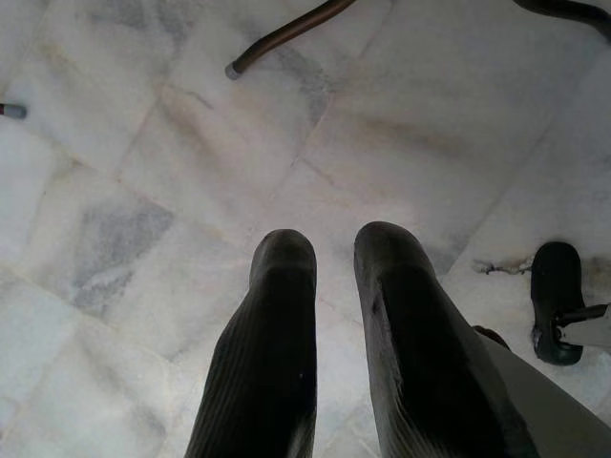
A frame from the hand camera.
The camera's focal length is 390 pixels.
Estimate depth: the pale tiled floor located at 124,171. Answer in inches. about 28.2 in
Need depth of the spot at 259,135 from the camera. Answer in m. about 0.684 m
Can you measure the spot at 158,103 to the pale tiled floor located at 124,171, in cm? about 13.9 cm
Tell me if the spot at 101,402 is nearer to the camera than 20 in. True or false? false
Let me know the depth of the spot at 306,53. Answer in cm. about 67.1 cm
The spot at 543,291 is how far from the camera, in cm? about 61.9 cm
